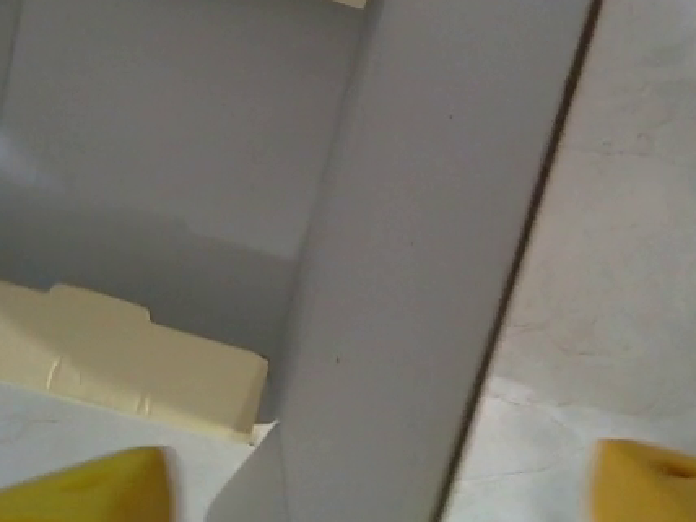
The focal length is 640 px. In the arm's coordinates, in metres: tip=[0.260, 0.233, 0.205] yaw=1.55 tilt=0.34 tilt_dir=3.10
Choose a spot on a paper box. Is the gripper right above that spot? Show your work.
Paper box: at (285, 169)
Where the gripper would land: (374, 265)
Error right in the image ≈ -0.038 m
Error up in the image ≈ 0.043 m
Image right, in the arm's axes = (cos(yaw), sin(yaw)) = (cos(1.55), sin(1.55)) = (0.021, 1.000)
Image up, in the arm's axes = (-sin(yaw), cos(yaw)) = (-1.000, 0.021)
Move = error right * image right + error up * image up = -0.038 * (0.021, 1.000) + 0.043 * (-1.000, 0.021) = (-0.044, -0.037) m
Target = tip + move = (0.260, 0.233) + (-0.044, -0.037) = (0.216, 0.196) m
Distance to move = sqrt((-0.044)^2 + (-0.037)^2) = 0.057 m
Lined up (within 0.02 m)? 0.057 >= 0.02, so no
